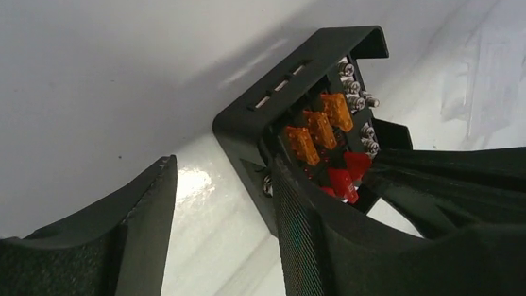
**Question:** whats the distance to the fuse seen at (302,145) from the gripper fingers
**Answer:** 0.039 m in a straight line.

